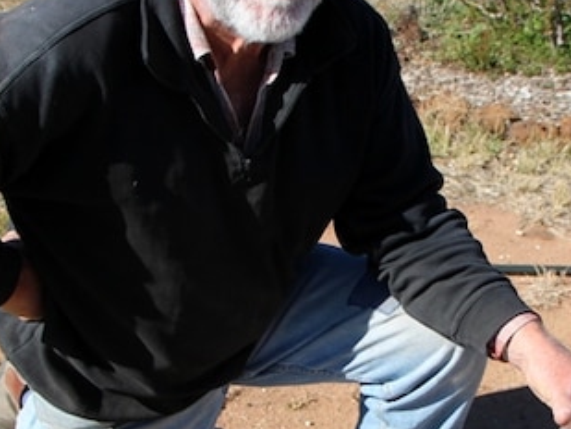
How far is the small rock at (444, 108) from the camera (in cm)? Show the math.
Edges: (417, 104), (470, 115)
Physical span ≈ 20.6 cm
Span in pixels = √((470 − 417)² + (115 − 104)²) = 54 px
Focal length ≈ 1260 px
Depth = focal length × physical span / span in pixels = 1260 × 20.6 / 54 = 480.7 cm
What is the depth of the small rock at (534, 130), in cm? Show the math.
Edges: (507, 132), (554, 132)
Physical span ≈ 18.0 cm
Span in pixels = 554 − 507 = 47 px
Depth = focal length × physical span / span in pixels = 1260 × 18.0 / 47 = 482.6 cm
